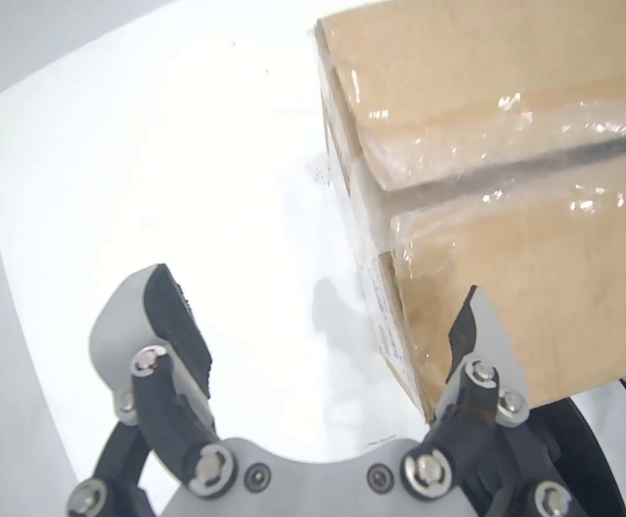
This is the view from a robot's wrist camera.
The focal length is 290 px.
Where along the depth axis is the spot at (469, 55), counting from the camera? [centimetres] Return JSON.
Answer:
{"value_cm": 15.7}
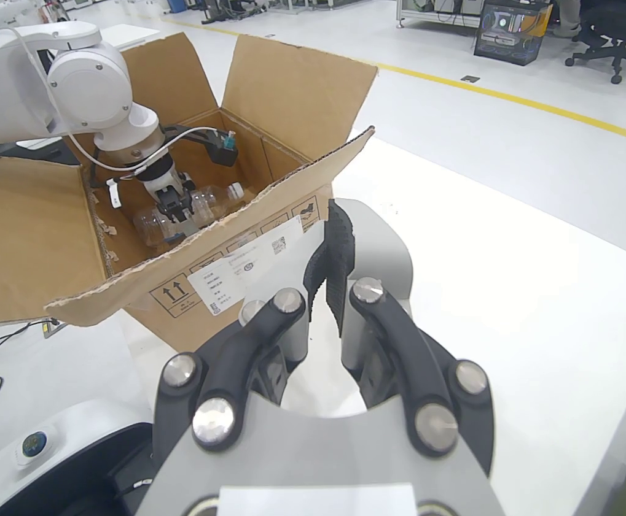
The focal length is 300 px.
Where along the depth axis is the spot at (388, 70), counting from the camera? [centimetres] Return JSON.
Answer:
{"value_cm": 227.3}
